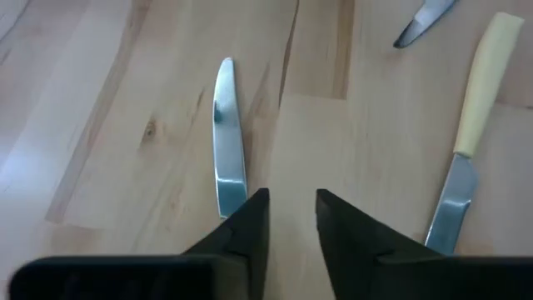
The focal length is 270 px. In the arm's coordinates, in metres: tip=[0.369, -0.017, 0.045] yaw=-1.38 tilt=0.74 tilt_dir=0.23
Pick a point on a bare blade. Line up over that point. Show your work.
Bare blade: pixel (228, 152)
Where the gripper would land: (289, 219)
Error right in the picture ≈ -0.038 m
Error up in the picture ≈ 0.041 m
Picture right, in the arm's axes = (cos(yaw), sin(yaw)) = (cos(-1.38), sin(-1.38)) = (0.190, -0.982)
Picture up, in the arm's axes = (-sin(yaw), cos(yaw)) = (0.982, 0.190)
Move = error right × picture right + error up × picture up = -0.038 × (0.190, -0.982) + 0.041 × (0.982, 0.190) = (0.033, 0.045) m
Goal = tip + move = (0.369, -0.017) + (0.033, 0.045) = (0.402, 0.028) m
Length of the move = √(0.033² + 0.045²) = 0.056 m
Lined up before moving (within 0.02 m)? 0.056 ≥ 0.02, so no
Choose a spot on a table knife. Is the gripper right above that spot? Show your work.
Table knife: pixel (498, 41)
Where the gripper would land: (289, 219)
Error right in the picture ≈ 0.143 m
Error up in the picture ≈ 0.112 m
Picture right, in the arm's axes = (cos(yaw), sin(yaw)) = (cos(-1.38), sin(-1.38)) = (0.190, -0.982)
Picture up, in the arm's axes = (-sin(yaw), cos(yaw)) = (0.982, 0.190)
Move = error right × picture right + error up × picture up = 0.143 × (0.190, -0.982) + 0.112 × (0.982, 0.190) = (0.137, -0.119) m
Goal = tip + move = (0.369, -0.017) + (0.137, -0.119) = (0.506, -0.136) m
Length of the move = √(0.137² + (-0.119)²) = 0.181 m
Lined up (within 0.02 m)? 0.181 ≥ 0.02, so no
